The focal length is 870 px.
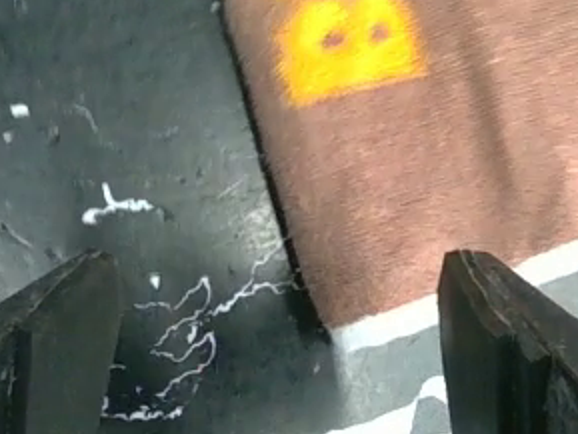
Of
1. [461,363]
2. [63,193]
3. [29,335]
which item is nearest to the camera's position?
[29,335]

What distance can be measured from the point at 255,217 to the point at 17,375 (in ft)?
0.385

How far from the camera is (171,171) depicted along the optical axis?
20.9 centimetres

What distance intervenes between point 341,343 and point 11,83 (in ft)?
0.327

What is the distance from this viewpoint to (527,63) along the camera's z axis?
20.9cm

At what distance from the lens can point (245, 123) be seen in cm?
21.2

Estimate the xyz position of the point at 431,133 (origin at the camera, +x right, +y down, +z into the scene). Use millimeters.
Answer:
(34, -20, 206)

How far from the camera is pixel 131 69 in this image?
0.682 feet

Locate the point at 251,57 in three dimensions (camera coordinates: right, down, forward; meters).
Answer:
(-0.009, -0.038, 0.203)

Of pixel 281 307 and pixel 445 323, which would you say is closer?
pixel 445 323

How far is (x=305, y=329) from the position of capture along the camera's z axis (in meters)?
0.213

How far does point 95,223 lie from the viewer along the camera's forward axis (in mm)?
206

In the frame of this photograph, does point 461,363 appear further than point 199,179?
No

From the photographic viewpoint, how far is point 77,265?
0.132 m

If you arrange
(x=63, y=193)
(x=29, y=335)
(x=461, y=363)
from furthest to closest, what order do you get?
(x=63, y=193), (x=461, y=363), (x=29, y=335)

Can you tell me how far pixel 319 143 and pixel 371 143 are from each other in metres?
0.012

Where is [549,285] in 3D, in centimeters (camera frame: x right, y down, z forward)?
(6.8, 1.8, 22.4)

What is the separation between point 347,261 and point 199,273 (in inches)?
1.40

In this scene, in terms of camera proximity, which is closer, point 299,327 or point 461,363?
point 461,363

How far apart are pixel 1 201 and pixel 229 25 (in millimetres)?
68

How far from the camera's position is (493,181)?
20.8 cm

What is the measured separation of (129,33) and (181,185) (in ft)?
0.127

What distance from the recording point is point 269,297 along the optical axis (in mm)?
212
